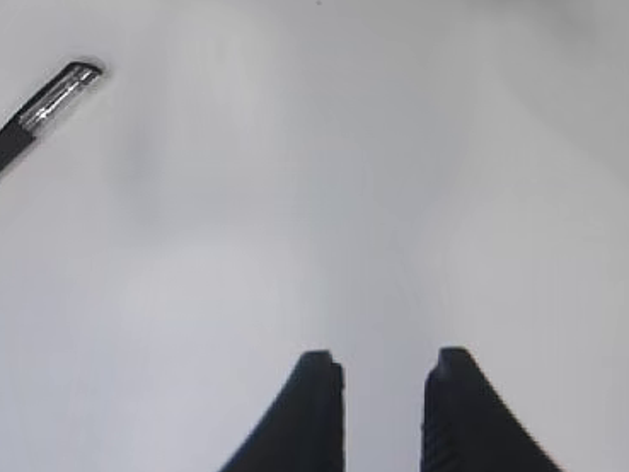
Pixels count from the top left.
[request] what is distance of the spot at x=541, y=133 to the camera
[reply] It's 320mm away.
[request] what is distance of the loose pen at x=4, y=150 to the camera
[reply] It's 351mm away.
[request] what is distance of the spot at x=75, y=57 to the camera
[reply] It's 350mm away.
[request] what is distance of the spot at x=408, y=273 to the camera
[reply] It's 330mm away.
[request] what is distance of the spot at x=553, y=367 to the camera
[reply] It's 321mm away.
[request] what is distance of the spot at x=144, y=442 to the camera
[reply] It's 349mm away.
